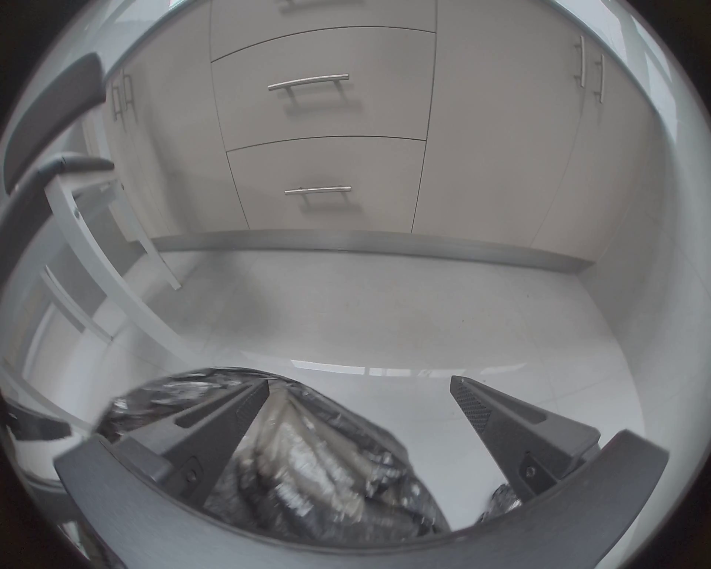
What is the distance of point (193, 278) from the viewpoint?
20.84 inches

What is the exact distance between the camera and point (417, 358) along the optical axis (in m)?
0.356

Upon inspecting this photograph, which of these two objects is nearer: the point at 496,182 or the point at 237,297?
the point at 496,182

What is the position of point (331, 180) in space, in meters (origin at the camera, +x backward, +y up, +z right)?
(-0.399, 0.236, -0.053)

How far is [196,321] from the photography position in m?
0.413

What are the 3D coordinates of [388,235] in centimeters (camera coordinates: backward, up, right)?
(-54.7, 14.4, 9.8)

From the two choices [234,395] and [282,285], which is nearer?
[234,395]

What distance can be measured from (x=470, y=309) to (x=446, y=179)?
318 mm

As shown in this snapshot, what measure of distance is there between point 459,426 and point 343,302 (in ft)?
1.164

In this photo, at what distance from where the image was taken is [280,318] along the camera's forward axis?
0.429m

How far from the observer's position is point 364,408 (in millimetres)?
293

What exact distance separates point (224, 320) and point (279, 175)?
14.93 inches

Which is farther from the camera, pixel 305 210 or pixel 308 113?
pixel 305 210

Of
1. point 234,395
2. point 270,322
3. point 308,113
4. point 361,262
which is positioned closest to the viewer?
point 234,395

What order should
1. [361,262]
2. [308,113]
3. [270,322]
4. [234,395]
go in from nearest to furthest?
[234,395] → [308,113] → [270,322] → [361,262]

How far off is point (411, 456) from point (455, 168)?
547mm

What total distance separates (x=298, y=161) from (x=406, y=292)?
1.330ft

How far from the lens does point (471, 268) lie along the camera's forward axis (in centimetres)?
55.5

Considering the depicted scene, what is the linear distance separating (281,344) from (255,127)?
1.563 feet

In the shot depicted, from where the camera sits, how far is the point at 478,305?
0.448 m

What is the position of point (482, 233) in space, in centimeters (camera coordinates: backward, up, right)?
(-44.6, 13.8, 34.2)

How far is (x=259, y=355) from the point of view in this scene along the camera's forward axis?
0.361m

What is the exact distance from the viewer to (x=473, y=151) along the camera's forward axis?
1.015ft
